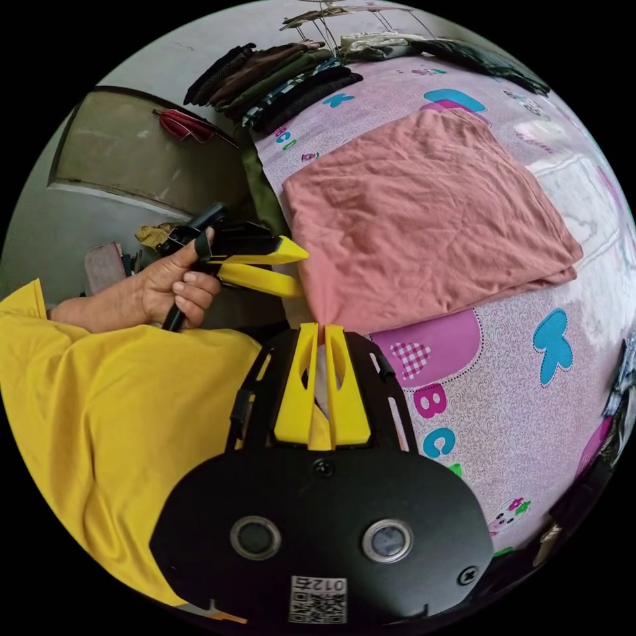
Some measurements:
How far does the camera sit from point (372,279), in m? It's 0.208 metres away.
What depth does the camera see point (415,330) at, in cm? I'd estimate 20.5 centimetres.
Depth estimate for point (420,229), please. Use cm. Roughly 19.3 centimetres.
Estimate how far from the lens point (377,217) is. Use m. It's roughly 0.208 metres from the lens.
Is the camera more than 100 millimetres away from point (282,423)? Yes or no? no
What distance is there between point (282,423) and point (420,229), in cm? Somewhere around 24.7 centimetres.
